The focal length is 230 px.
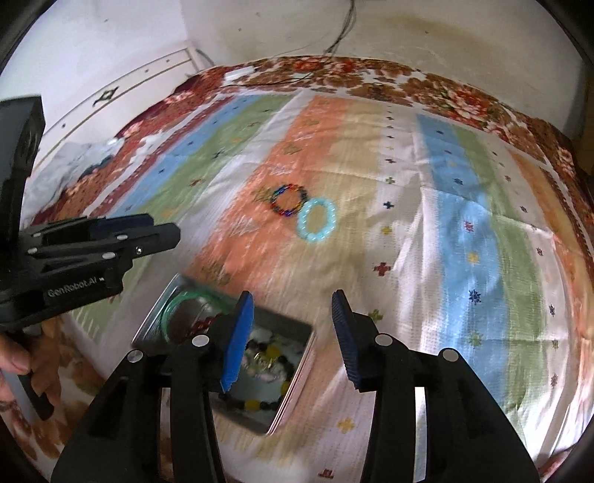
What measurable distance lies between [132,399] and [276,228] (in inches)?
10.72

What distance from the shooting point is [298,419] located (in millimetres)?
159

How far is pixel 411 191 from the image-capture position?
1.065 feet

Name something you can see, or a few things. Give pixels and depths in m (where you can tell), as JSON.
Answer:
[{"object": "green bangle", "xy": [175, 303]}, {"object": "multicoloured bead bracelet", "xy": [290, 201]}, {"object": "white headboard", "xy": [130, 86], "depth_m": 0.639}, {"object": "pale turquoise bead bracelet", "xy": [317, 220]}, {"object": "metal tin", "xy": [156, 316], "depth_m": 0.173}]

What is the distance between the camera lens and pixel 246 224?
0.313 meters

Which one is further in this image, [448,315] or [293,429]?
[448,315]

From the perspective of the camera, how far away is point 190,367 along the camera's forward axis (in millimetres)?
62

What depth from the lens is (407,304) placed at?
21.8 centimetres

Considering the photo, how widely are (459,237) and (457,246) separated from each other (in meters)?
0.017

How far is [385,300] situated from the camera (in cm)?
22.7

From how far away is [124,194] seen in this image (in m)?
0.396

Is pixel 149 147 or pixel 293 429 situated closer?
pixel 293 429

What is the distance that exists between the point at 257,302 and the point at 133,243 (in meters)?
0.161

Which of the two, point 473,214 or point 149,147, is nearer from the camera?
point 473,214

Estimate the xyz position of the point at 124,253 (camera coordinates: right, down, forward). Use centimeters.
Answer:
(-8.8, 0.5, 9.2)

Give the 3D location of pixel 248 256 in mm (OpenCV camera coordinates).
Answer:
(-60, 16, 280)

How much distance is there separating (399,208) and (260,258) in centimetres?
20.8

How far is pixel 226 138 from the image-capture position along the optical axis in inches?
18.75
